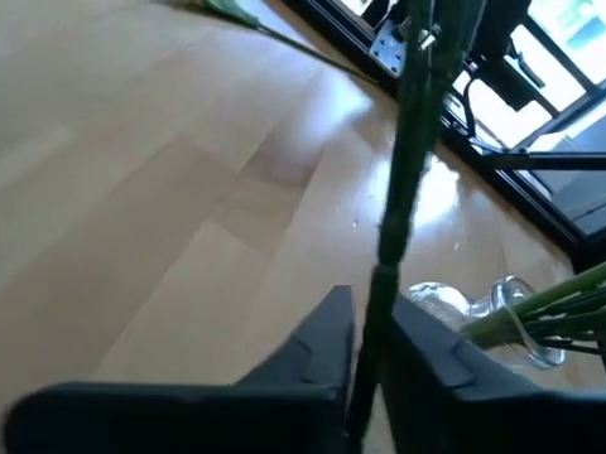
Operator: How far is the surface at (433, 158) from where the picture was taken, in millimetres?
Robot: Approx. 501 millimetres
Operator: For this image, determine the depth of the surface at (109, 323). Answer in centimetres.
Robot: Approx. 17.5 centimetres
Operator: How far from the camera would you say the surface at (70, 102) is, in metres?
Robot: Approx. 0.225 metres
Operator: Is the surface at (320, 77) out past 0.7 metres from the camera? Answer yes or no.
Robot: No
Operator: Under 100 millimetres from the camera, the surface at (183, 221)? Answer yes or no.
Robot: No
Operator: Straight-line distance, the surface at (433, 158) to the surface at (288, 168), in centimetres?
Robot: Approx. 25.9 centimetres
